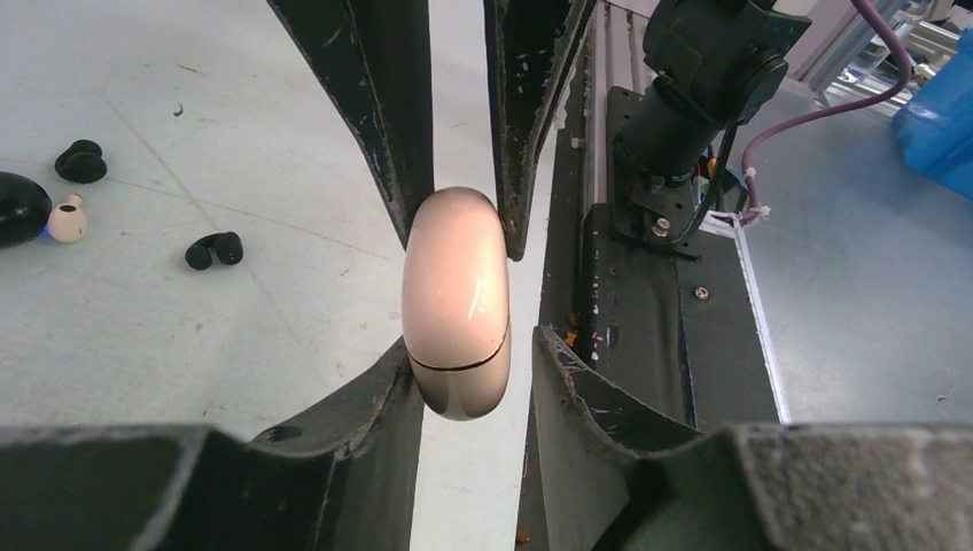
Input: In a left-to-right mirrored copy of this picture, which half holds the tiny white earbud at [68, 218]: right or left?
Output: right
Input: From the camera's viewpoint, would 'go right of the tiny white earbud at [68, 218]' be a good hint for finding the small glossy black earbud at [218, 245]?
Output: yes
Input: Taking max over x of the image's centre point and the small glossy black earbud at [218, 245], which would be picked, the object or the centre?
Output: the centre
